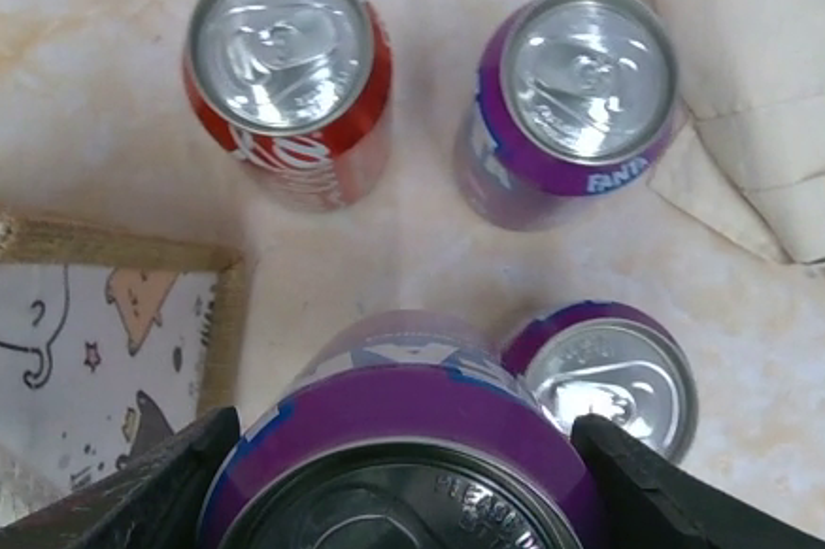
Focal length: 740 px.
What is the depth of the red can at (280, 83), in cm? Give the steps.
Actual size ≈ 6.0 cm
Edge pixels: (185, 83), (391, 83)
Apparent size = 391 − 185 = 206 px
Distance from the camera = focal length × actual size ÷ apparent size = 740 × 6.0 ÷ 206 = 21.6 cm
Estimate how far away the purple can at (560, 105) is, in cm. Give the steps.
Actual size ≈ 6.0 cm
Edge pixels: (511, 18), (608, 191)
Apparent size = √((608 − 511)² + (191 − 18)²) = 198 px
Distance from the camera = focal length × actual size ÷ apparent size = 740 × 6.0 ÷ 198 = 22.4 cm
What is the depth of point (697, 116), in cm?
32.5
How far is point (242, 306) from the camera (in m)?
0.33
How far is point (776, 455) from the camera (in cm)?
33.5
